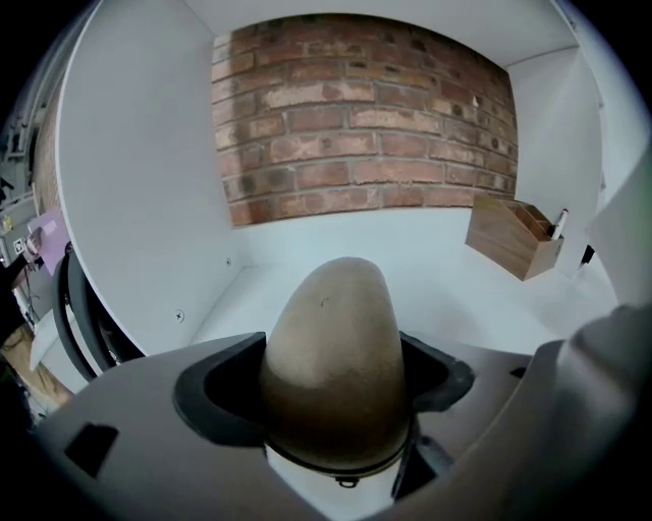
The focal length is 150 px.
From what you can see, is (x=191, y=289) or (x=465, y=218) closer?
(x=191, y=289)

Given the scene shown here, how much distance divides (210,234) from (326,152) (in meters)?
0.263

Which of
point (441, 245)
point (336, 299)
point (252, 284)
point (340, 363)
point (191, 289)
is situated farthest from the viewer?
point (441, 245)

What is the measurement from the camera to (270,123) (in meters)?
0.239

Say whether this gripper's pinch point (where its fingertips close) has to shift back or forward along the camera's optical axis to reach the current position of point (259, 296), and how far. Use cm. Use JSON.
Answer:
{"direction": "forward", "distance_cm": 9.8}

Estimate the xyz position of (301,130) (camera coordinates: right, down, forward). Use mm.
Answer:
(-54, -257, 252)

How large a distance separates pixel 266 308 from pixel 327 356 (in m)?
0.154

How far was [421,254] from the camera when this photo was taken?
0.891ft

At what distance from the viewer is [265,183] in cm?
29.4

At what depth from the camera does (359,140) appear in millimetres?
268

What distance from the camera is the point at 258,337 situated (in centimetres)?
8.0

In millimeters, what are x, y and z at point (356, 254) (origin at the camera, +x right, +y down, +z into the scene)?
(54, -8, 293)

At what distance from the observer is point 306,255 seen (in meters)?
0.288

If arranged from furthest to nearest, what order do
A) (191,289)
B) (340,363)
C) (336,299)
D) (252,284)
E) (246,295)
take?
(252,284) → (246,295) → (191,289) → (336,299) → (340,363)

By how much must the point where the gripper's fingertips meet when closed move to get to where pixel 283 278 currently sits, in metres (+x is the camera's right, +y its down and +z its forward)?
(-0.081, -0.022, 0.136)

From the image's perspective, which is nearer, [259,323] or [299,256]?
[259,323]

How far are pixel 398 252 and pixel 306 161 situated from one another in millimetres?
264

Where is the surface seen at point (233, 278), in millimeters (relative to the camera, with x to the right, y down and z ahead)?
(-168, 34, 248)

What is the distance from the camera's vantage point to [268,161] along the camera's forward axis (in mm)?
274

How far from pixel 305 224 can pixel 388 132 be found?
268mm

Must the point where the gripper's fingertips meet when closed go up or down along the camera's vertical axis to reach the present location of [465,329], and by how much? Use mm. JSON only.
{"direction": "down", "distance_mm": 24}

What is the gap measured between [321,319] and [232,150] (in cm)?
37.3

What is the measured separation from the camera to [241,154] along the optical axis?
10.24 inches

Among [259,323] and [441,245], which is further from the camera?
[441,245]

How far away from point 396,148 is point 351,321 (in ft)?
1.209

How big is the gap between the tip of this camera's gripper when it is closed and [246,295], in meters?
0.165

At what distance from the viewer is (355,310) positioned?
75 mm
